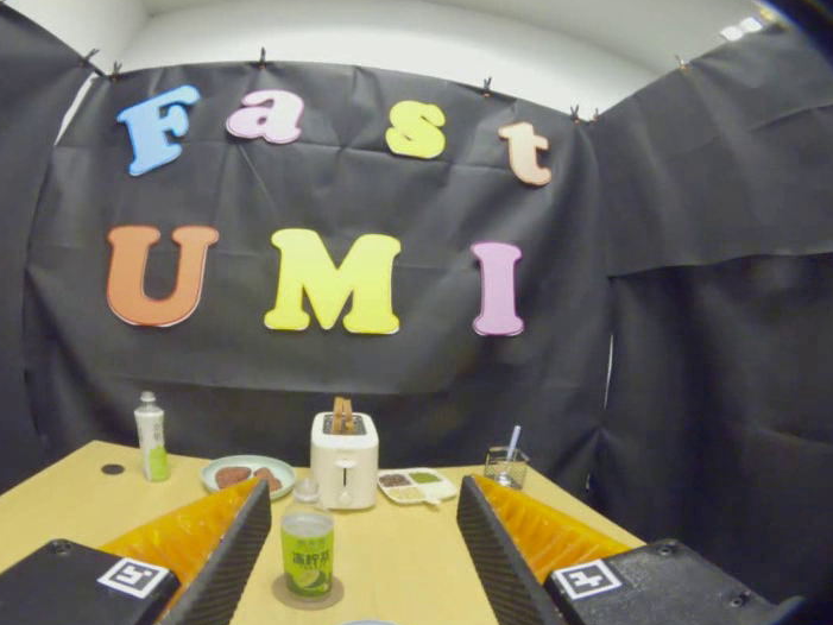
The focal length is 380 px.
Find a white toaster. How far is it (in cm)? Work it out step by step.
Position in the image: (342, 454)
Opposite edges: (309, 461), (377, 461)
Span in the image = 377 - 309 = 68 px
True span ~ 12.0 cm
Distance = focal length * true span / span in the image = 380 * 12.0 / 68 = 67.1 cm
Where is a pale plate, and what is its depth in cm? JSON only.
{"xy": [252, 463], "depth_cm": 77.6}
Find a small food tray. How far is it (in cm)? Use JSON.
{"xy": [405, 484], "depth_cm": 75.2}
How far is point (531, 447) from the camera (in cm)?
103.8
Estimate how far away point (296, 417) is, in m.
0.921
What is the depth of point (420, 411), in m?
0.982
